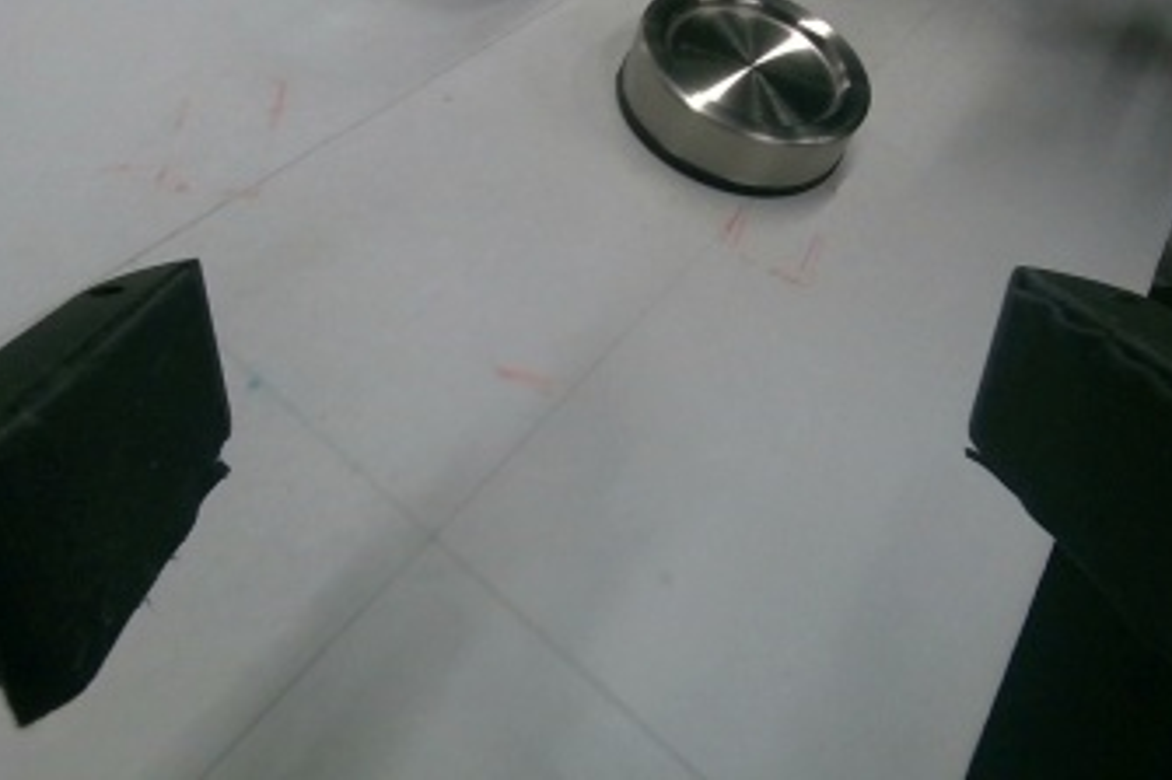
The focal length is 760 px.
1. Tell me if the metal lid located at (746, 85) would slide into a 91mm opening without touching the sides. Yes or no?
Yes
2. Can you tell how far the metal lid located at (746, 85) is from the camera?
Roughly 21.6cm
